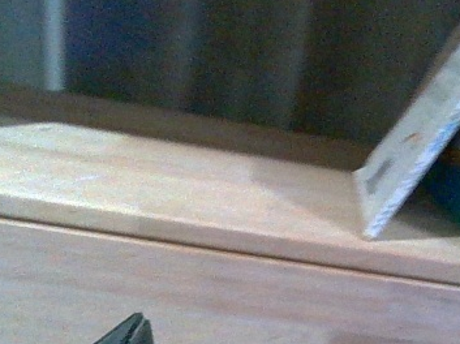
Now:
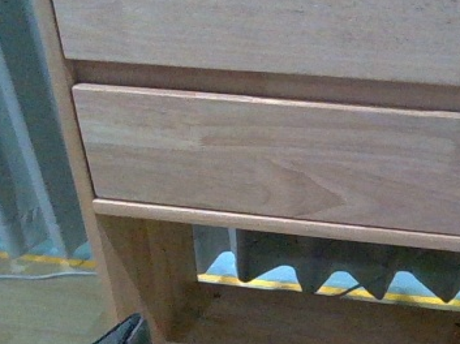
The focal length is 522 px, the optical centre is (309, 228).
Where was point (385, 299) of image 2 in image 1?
out of view
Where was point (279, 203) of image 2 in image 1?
out of view
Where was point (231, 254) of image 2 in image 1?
out of view
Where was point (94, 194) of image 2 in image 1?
out of view
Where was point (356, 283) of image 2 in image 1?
out of view
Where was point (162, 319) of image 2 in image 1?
out of view
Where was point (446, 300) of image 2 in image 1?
out of view
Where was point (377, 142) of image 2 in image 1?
out of view
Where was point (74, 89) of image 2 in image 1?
out of view
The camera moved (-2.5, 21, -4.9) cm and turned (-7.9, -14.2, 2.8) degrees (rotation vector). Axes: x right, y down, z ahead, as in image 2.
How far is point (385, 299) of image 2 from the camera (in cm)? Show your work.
In image 1: out of view, so can't triangulate
Depth ≈ 111.4 cm
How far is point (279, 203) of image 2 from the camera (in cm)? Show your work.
In image 1: out of view, so can't triangulate
Depth ≈ 55.5 cm
